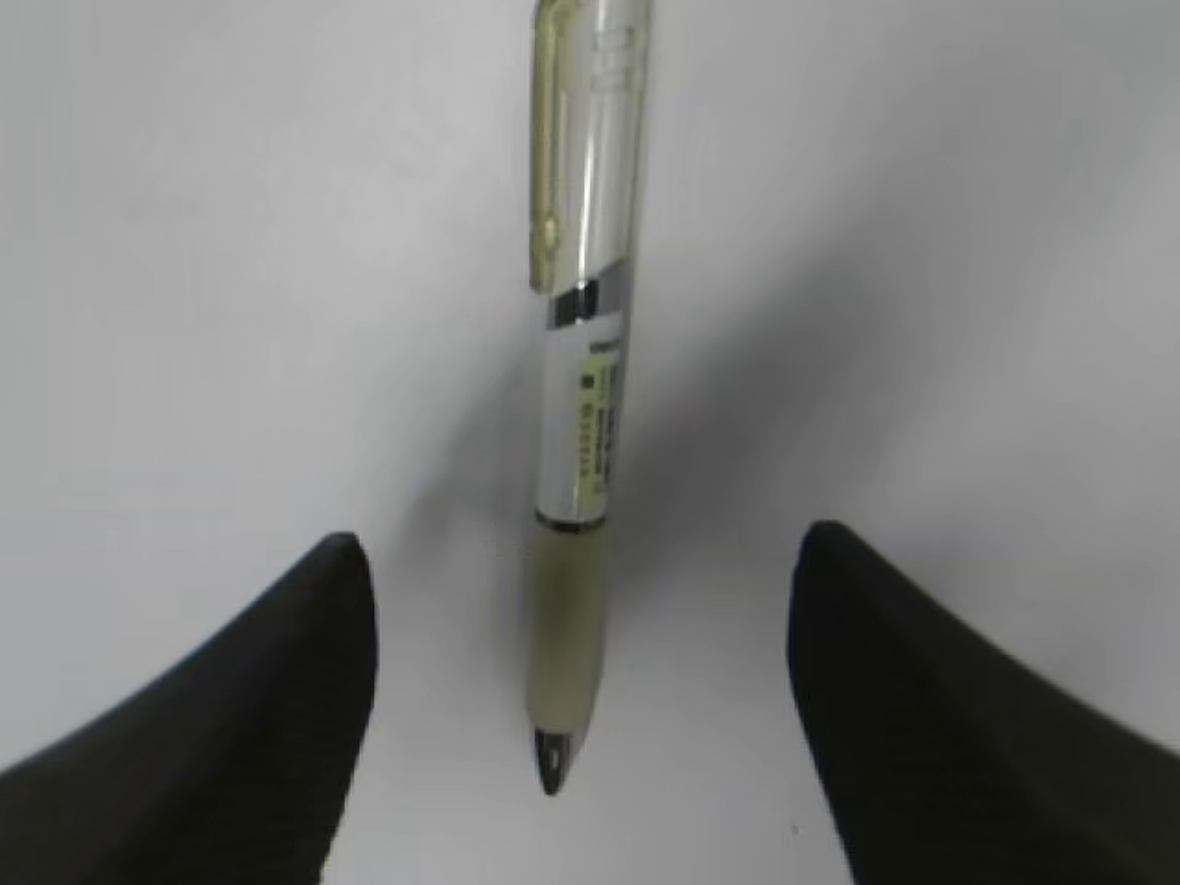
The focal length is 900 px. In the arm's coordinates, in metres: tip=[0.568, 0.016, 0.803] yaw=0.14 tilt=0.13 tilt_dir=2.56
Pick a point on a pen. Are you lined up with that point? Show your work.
Pen: at (587, 41)
Where the gripper would land: (593, 535)
Gap right in the picture ≈ -0.002 m
Gap up in the picture ≈ 0.070 m
Picture right, in the arm's axes = (cos(yaw), sin(yaw)) = (cos(0.14), sin(0.14)) = (0.990, 0.140)
Picture up, in the arm's axes = (-sin(yaw), cos(yaw)) = (-0.140, 0.990)
Move = gap right · picture right + gap up · picture up = -0.002 · (0.990, 0.140) + 0.070 · (-0.140, 0.990) = (-0.012, 0.069) m
Target = tip + move = (0.568, 0.016) + (-0.012, 0.069) = (0.556, 0.085) m
Length of the move = √((-0.012)² + 0.069²) = 0.070 m
Lined up (within 0.02 m)? 0.070 ≥ 0.02, so no
